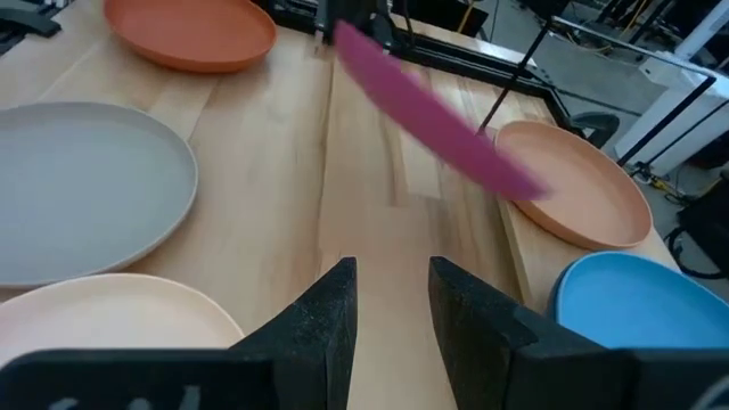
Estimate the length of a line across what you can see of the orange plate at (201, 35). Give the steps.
Actual span ≈ 18.0 cm
Edge pixels: (121, 36), (275, 36)
Apparent span = 275 − 121 = 154 px
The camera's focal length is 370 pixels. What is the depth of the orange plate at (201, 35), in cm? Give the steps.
Depth = focal length × actual span / apparent span = 370 × 18.0 / 154 = 43.2 cm
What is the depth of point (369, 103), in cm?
49.6
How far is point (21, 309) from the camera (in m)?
0.222
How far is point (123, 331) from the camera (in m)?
0.235
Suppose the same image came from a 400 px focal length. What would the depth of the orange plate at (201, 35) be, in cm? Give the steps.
Depth = focal length × actual span / apparent span = 400 × 18.0 / 154 = 46.8 cm
